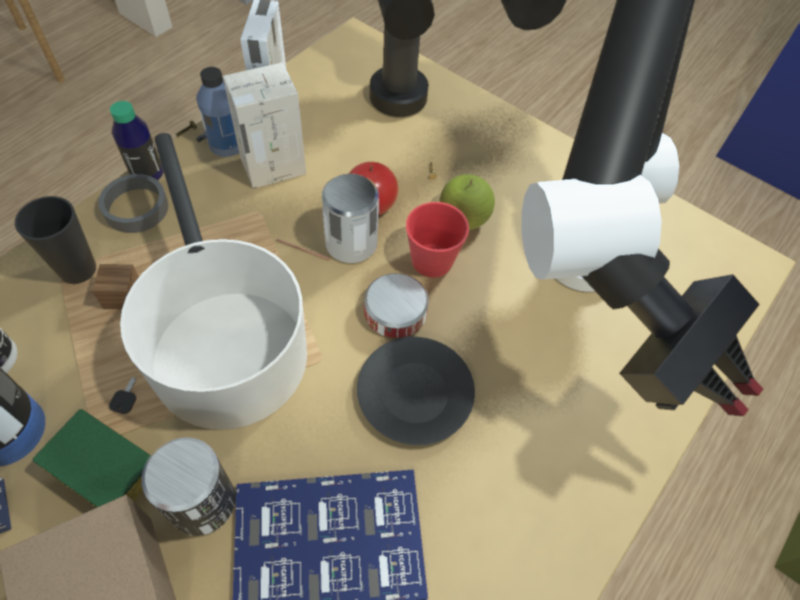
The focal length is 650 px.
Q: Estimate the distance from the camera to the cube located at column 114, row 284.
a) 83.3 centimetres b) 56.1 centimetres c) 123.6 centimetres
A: a
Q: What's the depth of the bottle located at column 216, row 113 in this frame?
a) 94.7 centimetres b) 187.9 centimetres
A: a
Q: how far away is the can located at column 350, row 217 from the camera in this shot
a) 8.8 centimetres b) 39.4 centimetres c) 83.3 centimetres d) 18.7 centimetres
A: c
